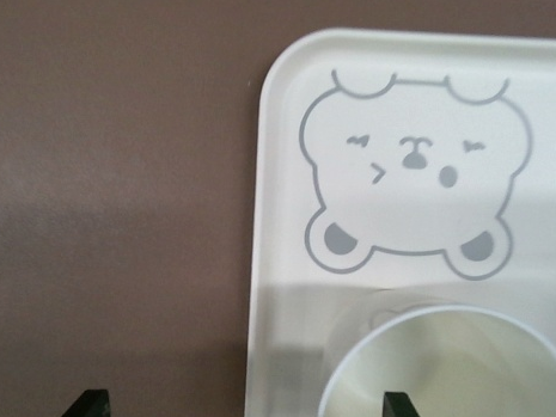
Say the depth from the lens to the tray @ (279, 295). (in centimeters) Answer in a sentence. The camera is separated from the tray @ (279, 295) by 21.0 centimeters.
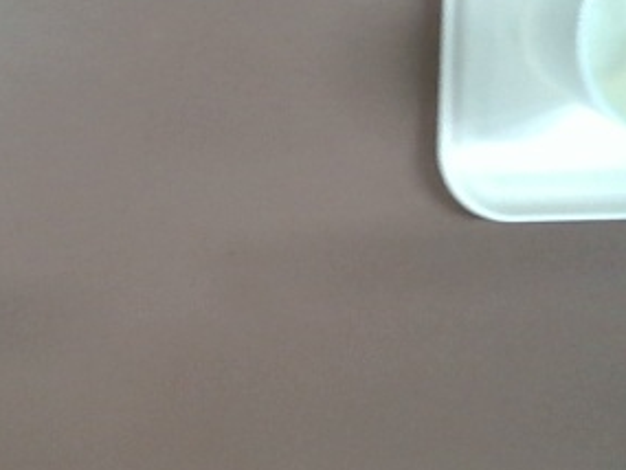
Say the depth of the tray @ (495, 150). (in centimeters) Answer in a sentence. The camera is separated from the tray @ (495, 150) by 38.5 centimeters.
